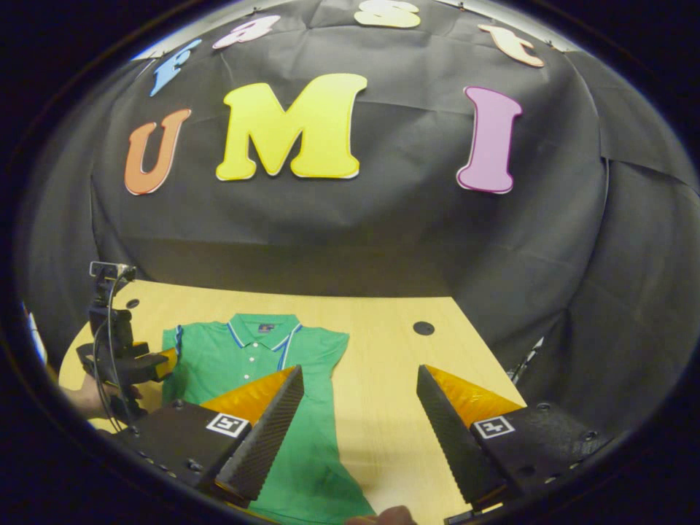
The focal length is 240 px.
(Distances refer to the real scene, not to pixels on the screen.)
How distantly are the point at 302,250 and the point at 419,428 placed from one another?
1.563 feet

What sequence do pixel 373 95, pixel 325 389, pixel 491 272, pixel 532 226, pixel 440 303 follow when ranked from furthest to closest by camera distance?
pixel 440 303 > pixel 491 272 > pixel 532 226 > pixel 373 95 > pixel 325 389

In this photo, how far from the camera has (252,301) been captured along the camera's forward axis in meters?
0.579

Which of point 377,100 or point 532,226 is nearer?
point 377,100

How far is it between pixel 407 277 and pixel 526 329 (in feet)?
1.441

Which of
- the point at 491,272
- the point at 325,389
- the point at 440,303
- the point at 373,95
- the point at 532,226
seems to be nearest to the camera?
the point at 325,389

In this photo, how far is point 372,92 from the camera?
0.380 metres

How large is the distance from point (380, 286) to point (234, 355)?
1.348 ft

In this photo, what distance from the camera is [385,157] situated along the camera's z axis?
1.428ft

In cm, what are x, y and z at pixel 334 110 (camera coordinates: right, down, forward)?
(-3.9, -36.7, 39.8)

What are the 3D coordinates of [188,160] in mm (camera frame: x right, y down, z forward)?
(-420, -301, 438)

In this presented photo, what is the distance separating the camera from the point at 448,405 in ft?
0.279

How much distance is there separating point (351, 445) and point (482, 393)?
274 mm

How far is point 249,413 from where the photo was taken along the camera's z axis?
79 mm

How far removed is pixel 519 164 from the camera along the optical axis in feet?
1.311

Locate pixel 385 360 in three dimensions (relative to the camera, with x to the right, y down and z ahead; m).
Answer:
(0.067, 0.217, 0.417)

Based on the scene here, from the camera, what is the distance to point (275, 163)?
45.1 centimetres

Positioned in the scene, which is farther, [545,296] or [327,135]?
[545,296]

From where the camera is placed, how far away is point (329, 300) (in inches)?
24.27

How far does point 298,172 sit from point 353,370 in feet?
1.519

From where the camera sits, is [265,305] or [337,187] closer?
[337,187]

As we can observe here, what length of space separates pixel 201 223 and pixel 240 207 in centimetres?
12.7

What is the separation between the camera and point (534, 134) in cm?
35.8
